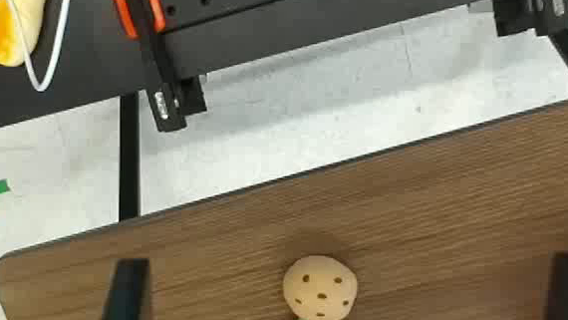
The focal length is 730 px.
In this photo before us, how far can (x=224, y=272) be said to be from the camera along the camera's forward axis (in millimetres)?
584

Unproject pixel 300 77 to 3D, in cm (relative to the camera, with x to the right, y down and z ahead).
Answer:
(2.7, -14.7, 132.7)

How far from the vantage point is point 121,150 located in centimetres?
128.7

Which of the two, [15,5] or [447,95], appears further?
[447,95]

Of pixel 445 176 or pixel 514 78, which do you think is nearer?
pixel 445 176

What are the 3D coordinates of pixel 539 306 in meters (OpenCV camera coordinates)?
(0.197, 0.114, 0.577)

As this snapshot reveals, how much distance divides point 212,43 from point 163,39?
38 millimetres

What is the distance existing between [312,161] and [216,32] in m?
0.813

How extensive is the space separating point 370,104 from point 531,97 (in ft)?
0.890

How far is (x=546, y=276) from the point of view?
0.571m

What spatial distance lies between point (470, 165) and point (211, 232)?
204 millimetres

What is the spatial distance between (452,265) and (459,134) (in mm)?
102

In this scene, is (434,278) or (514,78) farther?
(514,78)

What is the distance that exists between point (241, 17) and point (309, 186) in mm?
138

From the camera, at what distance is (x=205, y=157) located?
136.9 centimetres

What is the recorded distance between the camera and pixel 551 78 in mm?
1287

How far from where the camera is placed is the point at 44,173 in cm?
143.7

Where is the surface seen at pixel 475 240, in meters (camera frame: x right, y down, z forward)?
(0.146, 0.062, 0.568)

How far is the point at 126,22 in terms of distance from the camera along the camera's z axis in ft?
1.807

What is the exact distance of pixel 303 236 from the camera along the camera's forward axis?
1.883 feet

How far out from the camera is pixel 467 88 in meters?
1.299

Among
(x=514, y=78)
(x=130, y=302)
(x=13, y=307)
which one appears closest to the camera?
(x=130, y=302)

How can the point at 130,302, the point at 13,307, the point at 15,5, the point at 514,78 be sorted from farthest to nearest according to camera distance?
the point at 514,78
the point at 13,307
the point at 15,5
the point at 130,302
